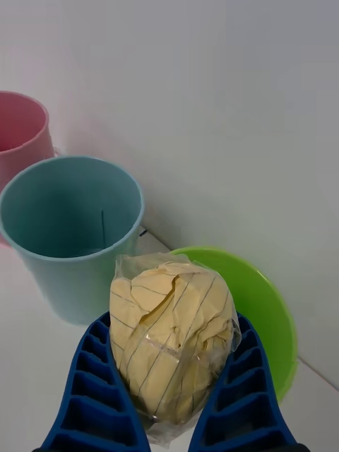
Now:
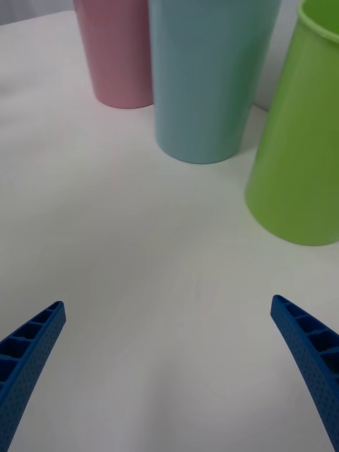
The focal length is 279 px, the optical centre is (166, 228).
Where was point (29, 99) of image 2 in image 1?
out of view
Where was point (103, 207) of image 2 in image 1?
out of view
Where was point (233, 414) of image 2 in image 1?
out of view
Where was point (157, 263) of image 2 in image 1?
out of view
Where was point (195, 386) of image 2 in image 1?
out of view
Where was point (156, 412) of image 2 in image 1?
out of view
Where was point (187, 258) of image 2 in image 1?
out of view
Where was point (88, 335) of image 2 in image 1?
out of view
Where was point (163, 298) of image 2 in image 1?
out of view
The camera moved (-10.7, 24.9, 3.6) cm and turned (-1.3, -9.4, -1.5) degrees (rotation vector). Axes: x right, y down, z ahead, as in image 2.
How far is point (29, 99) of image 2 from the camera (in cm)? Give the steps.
Match in image 1: out of view, so can't triangulate
Depth by eye ≈ 54.3 cm
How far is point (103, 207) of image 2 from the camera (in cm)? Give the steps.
Match in image 1: out of view, so can't triangulate
Depth by eye ≈ 38.7 cm
